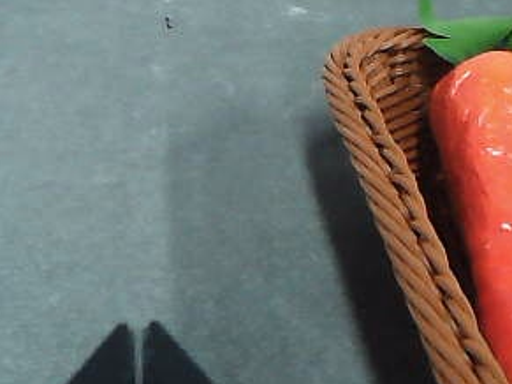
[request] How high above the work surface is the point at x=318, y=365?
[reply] roughly 0 millimeters
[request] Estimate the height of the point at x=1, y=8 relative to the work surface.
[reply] roughly 0 millimeters
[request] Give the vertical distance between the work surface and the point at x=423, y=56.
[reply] roughly 59 millimeters
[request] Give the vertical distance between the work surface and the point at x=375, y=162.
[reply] roughly 64 millimeters
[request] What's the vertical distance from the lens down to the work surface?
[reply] roughly 212 millimeters
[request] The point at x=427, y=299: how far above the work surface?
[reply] roughly 65 millimeters
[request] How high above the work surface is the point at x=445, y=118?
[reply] roughly 56 millimeters
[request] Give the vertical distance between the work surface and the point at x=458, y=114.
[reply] roughly 61 millimeters
